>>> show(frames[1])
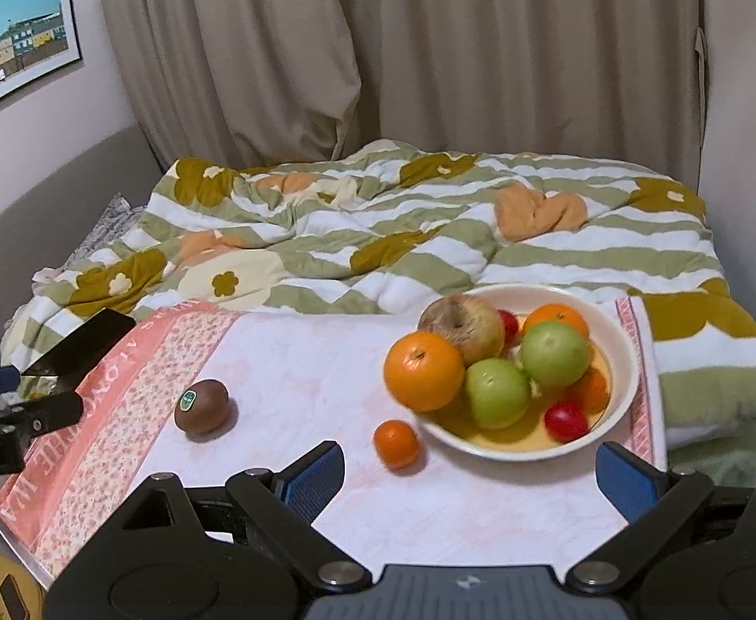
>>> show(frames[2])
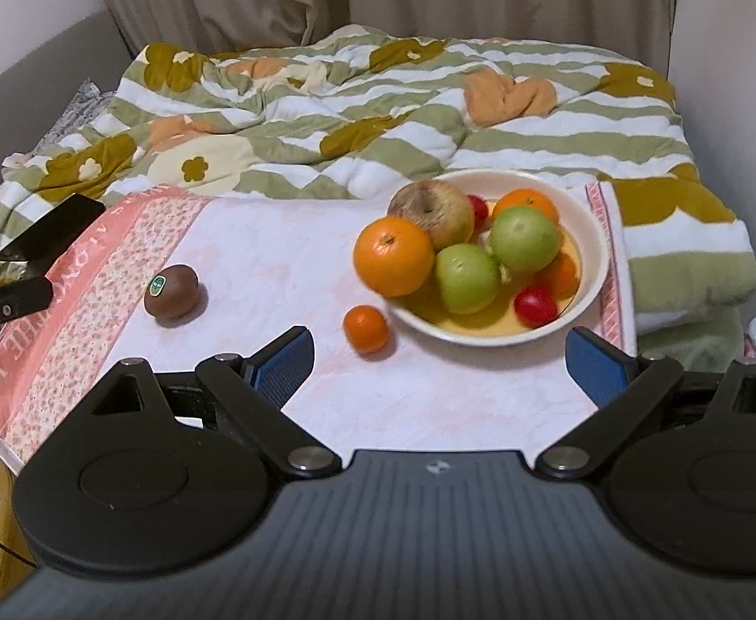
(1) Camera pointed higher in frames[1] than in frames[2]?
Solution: Yes
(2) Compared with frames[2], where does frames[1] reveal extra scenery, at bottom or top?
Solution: Top
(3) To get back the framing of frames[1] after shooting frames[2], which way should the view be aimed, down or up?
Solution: Up
